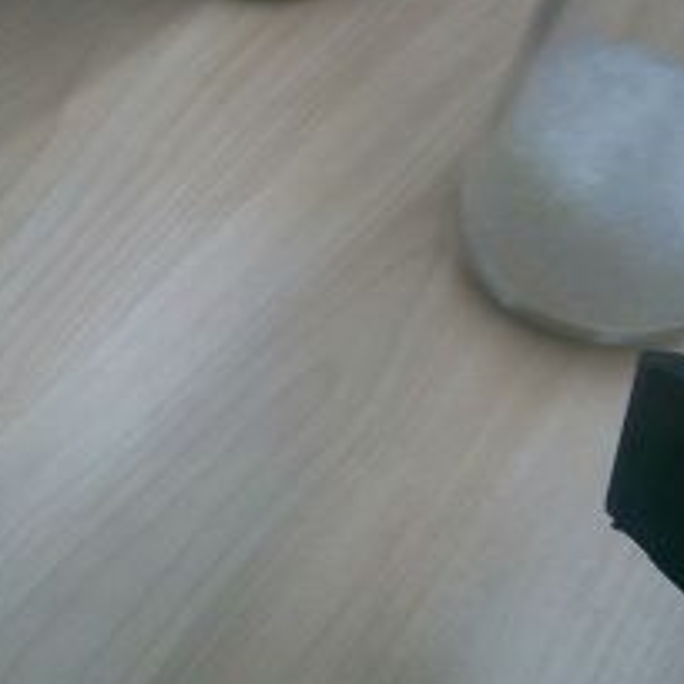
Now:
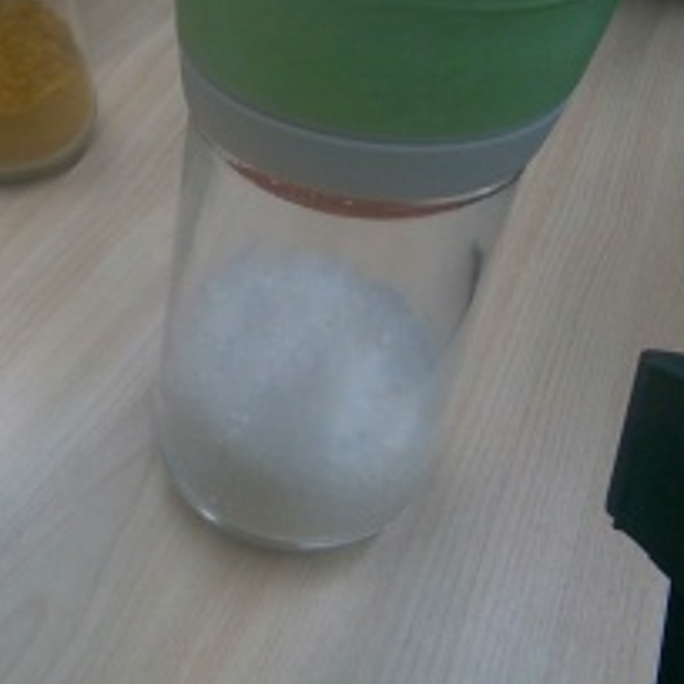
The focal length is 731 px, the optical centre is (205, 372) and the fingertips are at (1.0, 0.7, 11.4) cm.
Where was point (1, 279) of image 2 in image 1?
[271, 84]
